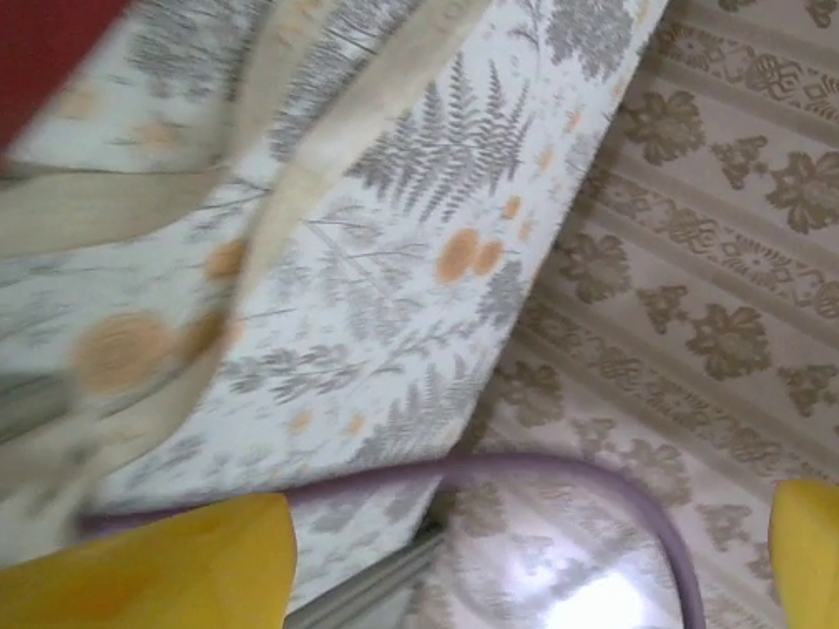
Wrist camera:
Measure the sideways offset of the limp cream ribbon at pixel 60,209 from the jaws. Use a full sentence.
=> To line the gripper up with the limp cream ribbon at pixel 60,209, it needs to move 15.0 centimetres left.
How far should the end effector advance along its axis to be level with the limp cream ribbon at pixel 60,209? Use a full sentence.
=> Along where the gripper points, the separation between its tips and the limp cream ribbon at pixel 60,209 is 12.8 centimetres.
